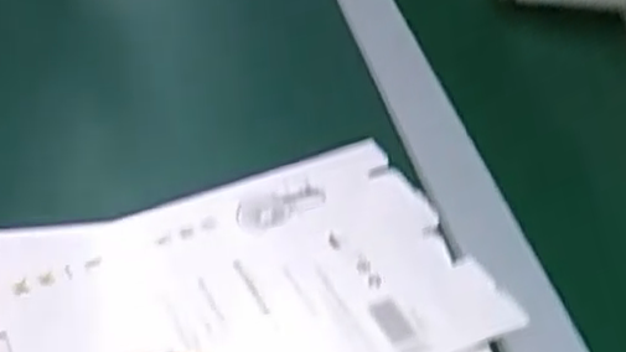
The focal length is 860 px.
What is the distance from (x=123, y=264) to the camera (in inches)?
17.26

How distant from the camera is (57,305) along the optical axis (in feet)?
1.366

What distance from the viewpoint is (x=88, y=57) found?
1142 mm

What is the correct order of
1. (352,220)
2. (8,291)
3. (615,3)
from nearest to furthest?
(8,291), (352,220), (615,3)

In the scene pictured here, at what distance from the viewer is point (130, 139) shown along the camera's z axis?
121.4 cm

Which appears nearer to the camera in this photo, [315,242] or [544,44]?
[315,242]

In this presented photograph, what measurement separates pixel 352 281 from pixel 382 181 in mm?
71

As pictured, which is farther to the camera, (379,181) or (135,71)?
(135,71)

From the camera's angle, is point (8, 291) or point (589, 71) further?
point (589, 71)

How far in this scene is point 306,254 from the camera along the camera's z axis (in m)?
0.443

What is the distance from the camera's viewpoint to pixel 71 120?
118.9 cm

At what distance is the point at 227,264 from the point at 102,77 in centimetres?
80.0

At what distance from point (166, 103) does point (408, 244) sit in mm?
780

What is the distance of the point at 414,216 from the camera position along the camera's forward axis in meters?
0.462

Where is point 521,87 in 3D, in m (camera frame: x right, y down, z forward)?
(0.155, -0.068, 0.688)

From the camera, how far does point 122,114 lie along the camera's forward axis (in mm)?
1200

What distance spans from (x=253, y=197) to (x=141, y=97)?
2.369 ft

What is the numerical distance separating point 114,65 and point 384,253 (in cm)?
79.0

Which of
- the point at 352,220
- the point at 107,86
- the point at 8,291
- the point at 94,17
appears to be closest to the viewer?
the point at 8,291

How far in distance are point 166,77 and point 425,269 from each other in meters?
0.805

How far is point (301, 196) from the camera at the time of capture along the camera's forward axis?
1.561ft

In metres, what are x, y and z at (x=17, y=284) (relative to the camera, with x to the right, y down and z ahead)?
(-0.145, 0.054, 0.414)

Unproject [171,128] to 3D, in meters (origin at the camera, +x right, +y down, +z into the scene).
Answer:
(-0.196, -0.066, 1.191)
